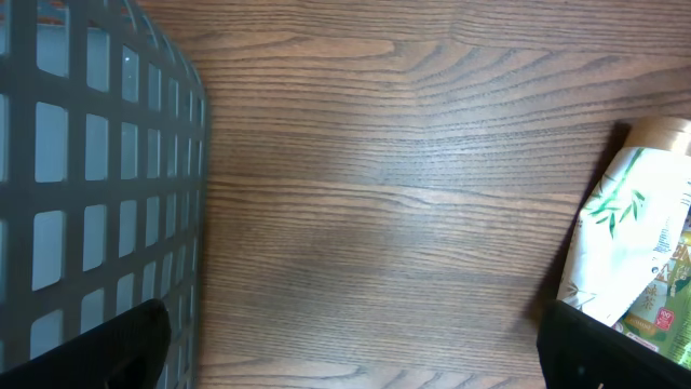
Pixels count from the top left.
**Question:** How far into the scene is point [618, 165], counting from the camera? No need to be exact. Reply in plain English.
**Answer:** The depth is 28 cm.

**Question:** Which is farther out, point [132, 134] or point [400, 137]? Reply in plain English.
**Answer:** Point [400, 137] is the farther one.

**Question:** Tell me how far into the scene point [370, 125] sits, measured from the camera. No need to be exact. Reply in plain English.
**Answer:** It's roughly 30 cm from the lens.

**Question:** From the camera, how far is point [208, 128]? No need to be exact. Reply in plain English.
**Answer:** It's about 30 cm away.

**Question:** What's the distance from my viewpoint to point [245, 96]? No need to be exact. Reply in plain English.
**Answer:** 31 cm.

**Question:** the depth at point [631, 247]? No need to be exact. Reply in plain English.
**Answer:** 27 cm.

